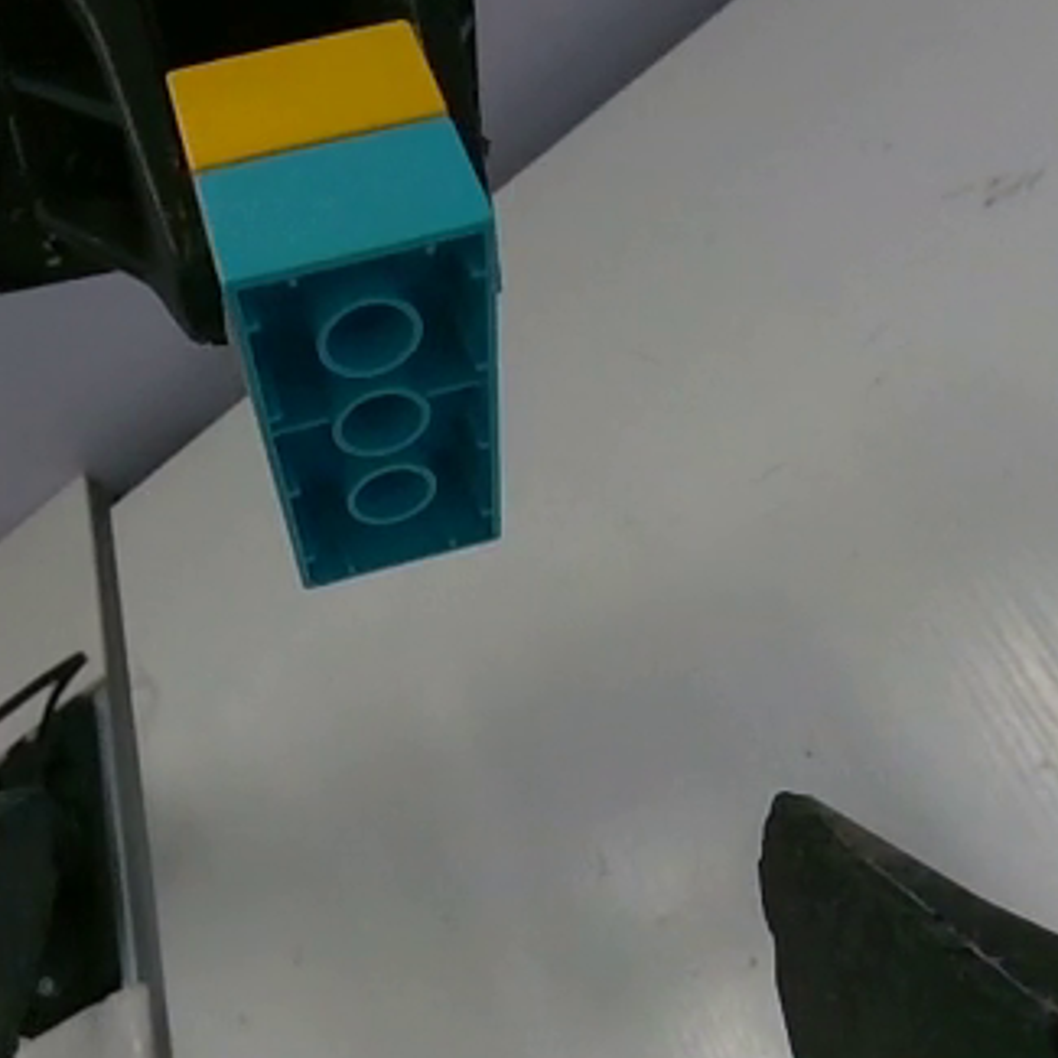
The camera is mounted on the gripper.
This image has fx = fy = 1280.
Q1. Facing the same way as the lens, would the yellow brick near (x=340, y=86) be off to your left or right?
A1. Left

Q2. If the robot must leave behind whichever item appears nearer the bottom of the photo, which of the yellow brick near (x=340, y=86) or the small light blue brick near (x=353, y=249) does it take?
A2. The yellow brick

Q3. If the photo were read like a map with north at the top, which of the yellow brick near (x=340, y=86) or the small light blue brick near (x=353, y=249) would be further south?
A3. The small light blue brick

